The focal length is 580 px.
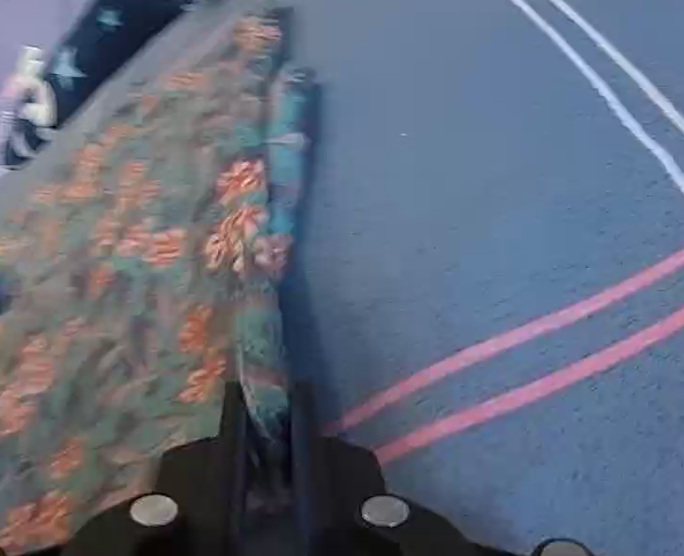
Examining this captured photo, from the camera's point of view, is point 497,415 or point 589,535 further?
point 497,415

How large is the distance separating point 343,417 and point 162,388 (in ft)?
0.191

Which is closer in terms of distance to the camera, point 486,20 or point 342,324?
point 342,324

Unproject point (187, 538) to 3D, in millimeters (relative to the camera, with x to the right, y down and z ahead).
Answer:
(-21, 38, 76)

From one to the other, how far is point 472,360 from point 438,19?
15.9 centimetres

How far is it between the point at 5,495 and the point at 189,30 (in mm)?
387

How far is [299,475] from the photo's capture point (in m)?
0.095

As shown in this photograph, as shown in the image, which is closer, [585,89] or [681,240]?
[681,240]

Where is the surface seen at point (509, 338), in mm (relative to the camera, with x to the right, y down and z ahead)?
(37, 13, 123)

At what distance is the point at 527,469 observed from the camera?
10.3 cm

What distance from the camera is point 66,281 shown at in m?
0.262

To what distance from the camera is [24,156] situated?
68.4 cm

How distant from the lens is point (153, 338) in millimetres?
182

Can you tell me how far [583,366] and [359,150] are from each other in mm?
114

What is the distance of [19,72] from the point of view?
108.8 cm

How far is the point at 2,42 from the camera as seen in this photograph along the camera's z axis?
112.3 centimetres

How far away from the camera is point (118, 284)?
22.3cm

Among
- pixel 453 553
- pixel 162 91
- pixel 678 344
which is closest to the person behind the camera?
pixel 453 553

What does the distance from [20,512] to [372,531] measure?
0.476 feet

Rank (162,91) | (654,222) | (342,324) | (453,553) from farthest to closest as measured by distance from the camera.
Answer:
(162,91) → (342,324) → (654,222) → (453,553)

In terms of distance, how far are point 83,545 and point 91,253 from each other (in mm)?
216

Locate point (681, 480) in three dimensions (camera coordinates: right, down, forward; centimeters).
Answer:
(6.1, 3.6, 8.6)

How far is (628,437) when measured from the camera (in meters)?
0.097
